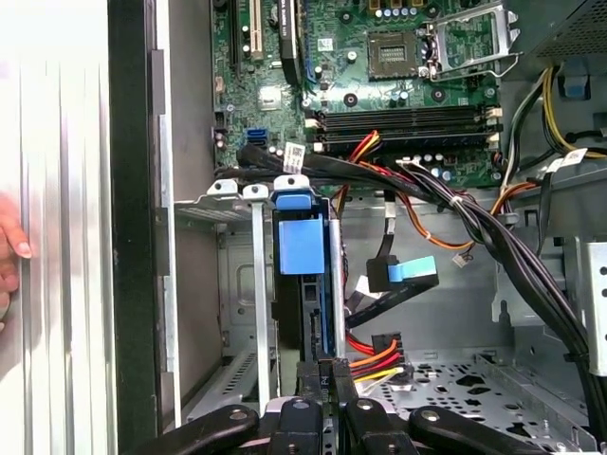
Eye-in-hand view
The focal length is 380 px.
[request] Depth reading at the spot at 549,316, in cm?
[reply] 20.2
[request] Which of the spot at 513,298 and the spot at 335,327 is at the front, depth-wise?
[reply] spot at 335,327
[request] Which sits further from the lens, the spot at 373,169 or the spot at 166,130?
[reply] spot at 373,169
